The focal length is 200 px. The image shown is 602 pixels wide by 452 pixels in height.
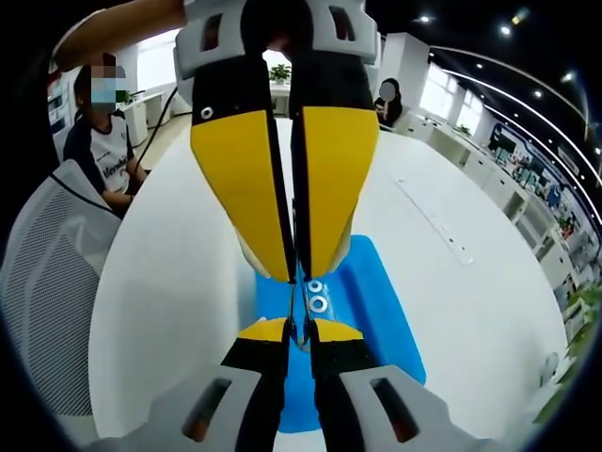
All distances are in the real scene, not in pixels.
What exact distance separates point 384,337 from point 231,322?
0.15m

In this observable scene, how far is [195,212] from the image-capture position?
274 millimetres

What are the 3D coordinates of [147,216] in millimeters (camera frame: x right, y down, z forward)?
(-255, -24, 252)

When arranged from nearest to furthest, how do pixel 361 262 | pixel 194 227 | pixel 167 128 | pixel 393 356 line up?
1. pixel 393 356
2. pixel 361 262
3. pixel 194 227
4. pixel 167 128

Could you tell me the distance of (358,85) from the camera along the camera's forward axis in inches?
1.65

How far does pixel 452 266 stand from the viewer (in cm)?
26.6

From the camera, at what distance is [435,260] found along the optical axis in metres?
0.27

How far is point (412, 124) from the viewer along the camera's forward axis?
110.86 inches

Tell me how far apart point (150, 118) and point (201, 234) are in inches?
168.78

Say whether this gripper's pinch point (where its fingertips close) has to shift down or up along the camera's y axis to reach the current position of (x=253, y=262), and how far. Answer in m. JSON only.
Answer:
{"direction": "up", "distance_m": 0.053}

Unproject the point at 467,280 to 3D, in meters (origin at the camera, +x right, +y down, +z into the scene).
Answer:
(0.282, 0.084, 0.246)

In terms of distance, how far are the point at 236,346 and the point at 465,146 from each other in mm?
3143

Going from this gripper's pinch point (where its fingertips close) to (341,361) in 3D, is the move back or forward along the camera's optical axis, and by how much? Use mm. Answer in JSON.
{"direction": "back", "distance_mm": 61}

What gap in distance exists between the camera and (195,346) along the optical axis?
147 mm

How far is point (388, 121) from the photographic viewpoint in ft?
6.22

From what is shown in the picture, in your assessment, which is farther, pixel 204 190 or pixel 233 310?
pixel 204 190

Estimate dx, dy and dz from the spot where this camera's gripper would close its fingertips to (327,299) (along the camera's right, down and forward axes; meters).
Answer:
(0.022, 0.012, 0.079)

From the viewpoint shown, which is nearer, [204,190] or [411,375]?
[411,375]

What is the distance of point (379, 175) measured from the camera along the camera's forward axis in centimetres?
44.1

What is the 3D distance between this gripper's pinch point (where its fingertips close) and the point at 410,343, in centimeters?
9.1

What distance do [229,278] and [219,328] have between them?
0.196 feet

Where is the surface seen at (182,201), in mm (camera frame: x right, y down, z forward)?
(-204, -51, 289)

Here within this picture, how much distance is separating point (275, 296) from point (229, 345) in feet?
0.23

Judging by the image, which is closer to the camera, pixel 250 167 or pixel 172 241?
pixel 250 167

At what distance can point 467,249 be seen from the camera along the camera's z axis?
11.90 inches

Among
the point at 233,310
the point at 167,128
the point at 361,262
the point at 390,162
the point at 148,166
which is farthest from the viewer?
the point at 167,128

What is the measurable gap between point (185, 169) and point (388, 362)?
46.9cm
